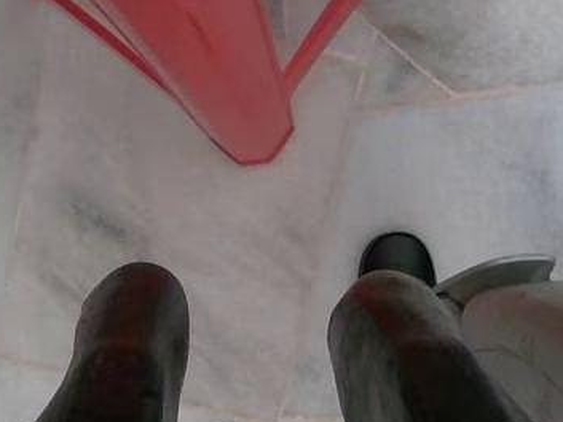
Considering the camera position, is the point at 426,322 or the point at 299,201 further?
the point at 299,201

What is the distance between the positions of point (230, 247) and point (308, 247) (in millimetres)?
77

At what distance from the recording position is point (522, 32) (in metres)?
0.624

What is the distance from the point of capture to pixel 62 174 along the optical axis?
660 millimetres

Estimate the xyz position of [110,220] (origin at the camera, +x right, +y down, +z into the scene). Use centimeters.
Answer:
(-17.5, 1.0, 65.7)

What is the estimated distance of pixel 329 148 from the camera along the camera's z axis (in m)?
0.634

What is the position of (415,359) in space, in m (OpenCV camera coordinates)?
(0.015, 0.017, 0.075)

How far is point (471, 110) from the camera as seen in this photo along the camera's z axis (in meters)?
0.627

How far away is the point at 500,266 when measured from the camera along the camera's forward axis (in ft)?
1.133

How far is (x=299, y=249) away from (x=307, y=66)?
0.189 meters

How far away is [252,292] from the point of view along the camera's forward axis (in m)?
0.646

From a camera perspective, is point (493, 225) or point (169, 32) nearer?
point (169, 32)

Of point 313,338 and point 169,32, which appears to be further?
point 313,338

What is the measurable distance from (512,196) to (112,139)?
0.388 m

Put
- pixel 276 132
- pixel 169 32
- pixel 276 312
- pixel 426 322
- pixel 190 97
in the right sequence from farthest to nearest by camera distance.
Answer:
1. pixel 276 312
2. pixel 276 132
3. pixel 190 97
4. pixel 169 32
5. pixel 426 322

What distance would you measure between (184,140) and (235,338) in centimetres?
20.5

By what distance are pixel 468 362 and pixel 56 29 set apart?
2.167 ft

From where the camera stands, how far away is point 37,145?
662 millimetres

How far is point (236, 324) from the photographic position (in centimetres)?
64.9

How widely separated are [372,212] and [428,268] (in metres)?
0.074

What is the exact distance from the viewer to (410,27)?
0.628m

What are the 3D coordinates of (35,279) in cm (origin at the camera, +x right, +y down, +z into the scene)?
(-26.2, 7.3, 66.9)

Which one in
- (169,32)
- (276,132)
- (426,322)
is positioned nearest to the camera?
(426,322)
